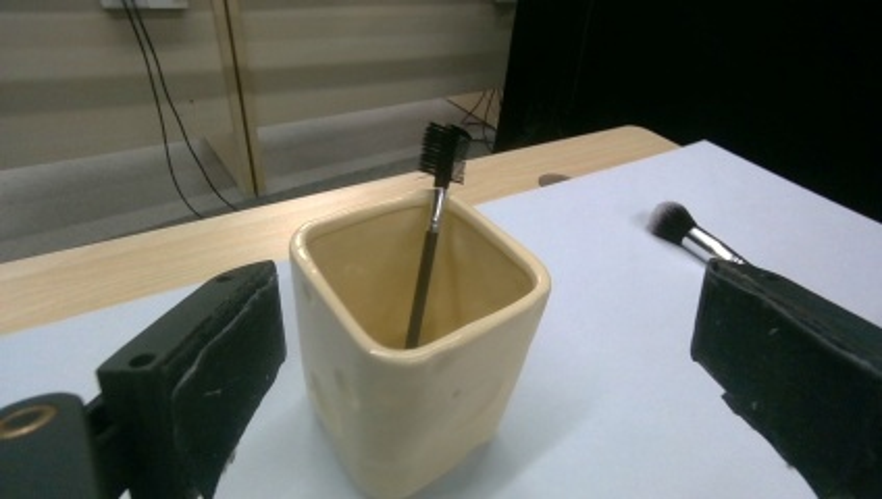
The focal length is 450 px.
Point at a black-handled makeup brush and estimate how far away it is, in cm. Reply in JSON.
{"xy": [446, 140], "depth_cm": 19.8}
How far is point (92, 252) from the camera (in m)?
0.330
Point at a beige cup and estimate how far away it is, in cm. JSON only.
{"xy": [408, 404], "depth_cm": 14.7}
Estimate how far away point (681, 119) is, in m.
1.128
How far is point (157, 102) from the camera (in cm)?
113.9
